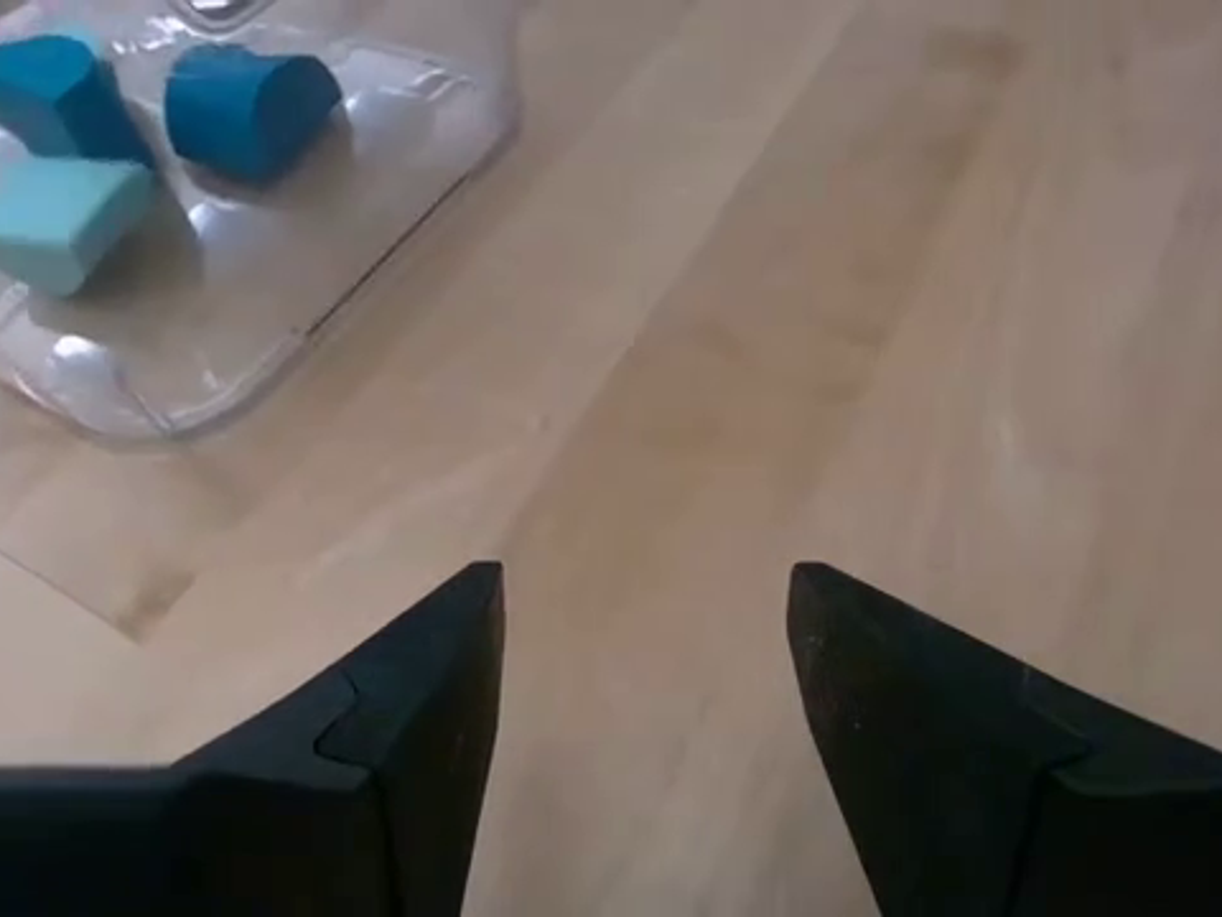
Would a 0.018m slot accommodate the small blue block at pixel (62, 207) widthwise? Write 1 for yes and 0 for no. 0
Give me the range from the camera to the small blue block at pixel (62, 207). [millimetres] Its depth is about 189mm.
